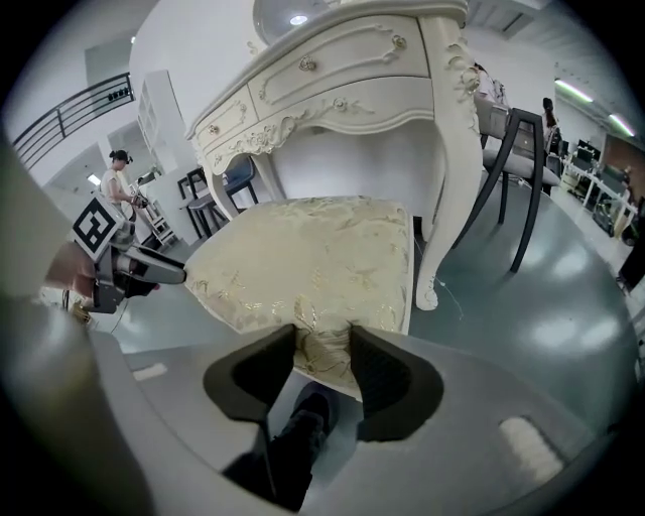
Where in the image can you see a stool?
(311,252)

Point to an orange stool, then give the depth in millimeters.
I don't see an orange stool.

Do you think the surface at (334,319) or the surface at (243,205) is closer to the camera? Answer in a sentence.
Of the surface at (334,319) and the surface at (243,205), nearest the camera position is the surface at (334,319).

